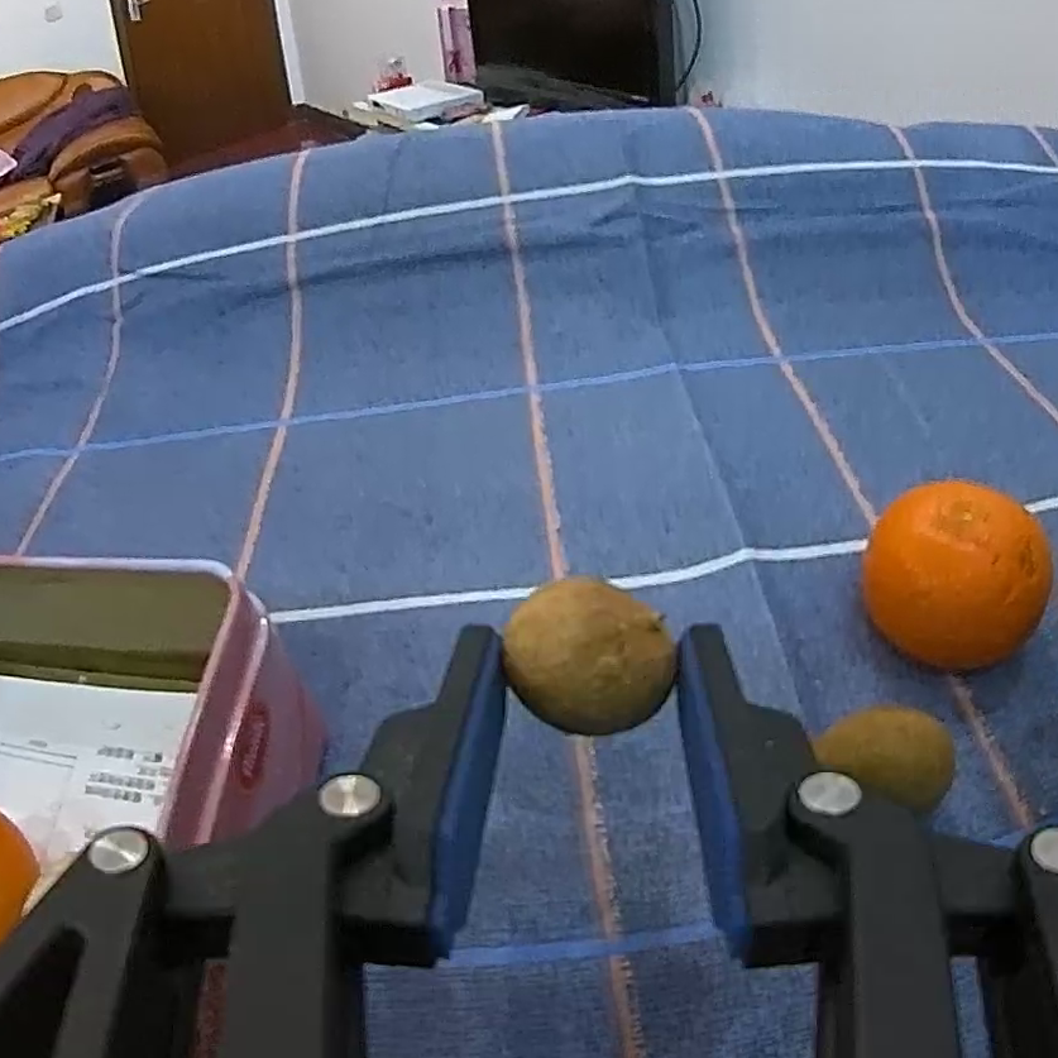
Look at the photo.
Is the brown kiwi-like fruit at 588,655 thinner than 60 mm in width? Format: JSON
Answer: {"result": true}
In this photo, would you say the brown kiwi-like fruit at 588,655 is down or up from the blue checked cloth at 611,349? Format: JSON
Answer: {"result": "down"}
